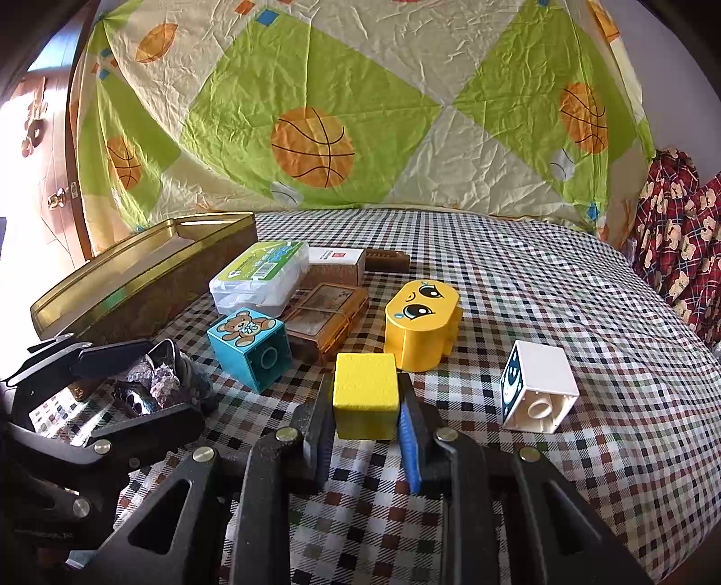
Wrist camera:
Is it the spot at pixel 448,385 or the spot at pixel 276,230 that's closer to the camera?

the spot at pixel 448,385

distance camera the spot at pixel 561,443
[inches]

around 4.1 inches

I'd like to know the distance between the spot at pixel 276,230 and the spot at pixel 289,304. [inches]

around 10.6 inches

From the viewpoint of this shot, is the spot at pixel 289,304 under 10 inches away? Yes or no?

yes

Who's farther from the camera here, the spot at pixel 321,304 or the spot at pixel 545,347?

the spot at pixel 321,304

